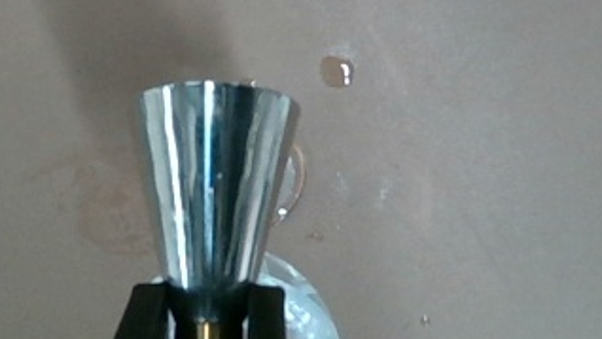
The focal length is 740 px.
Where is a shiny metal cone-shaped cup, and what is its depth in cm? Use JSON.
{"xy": [218, 139], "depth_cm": 14.9}
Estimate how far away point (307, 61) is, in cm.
35.2
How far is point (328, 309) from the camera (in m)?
0.400
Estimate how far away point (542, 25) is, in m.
0.344
